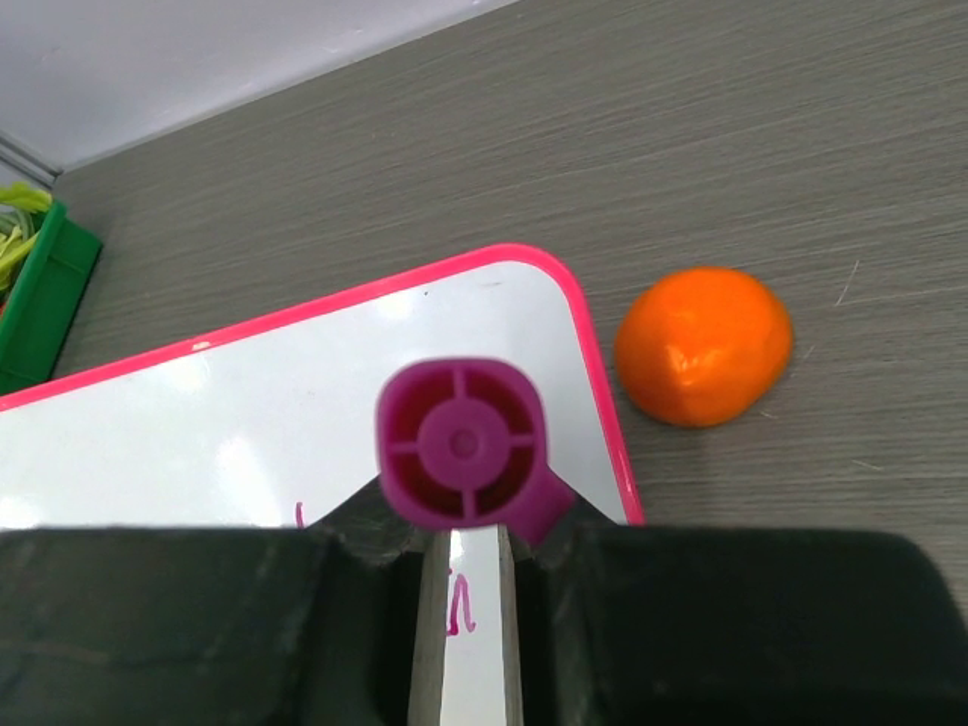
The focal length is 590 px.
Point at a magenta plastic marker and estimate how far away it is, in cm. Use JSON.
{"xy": [462, 437], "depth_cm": 6.4}
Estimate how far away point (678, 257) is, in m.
0.351
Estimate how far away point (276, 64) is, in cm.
62.9
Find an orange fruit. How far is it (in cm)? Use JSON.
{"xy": [704, 344], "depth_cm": 26.7}
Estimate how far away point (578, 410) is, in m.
0.198
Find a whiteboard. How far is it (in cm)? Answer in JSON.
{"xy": [233, 427], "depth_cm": 21.9}
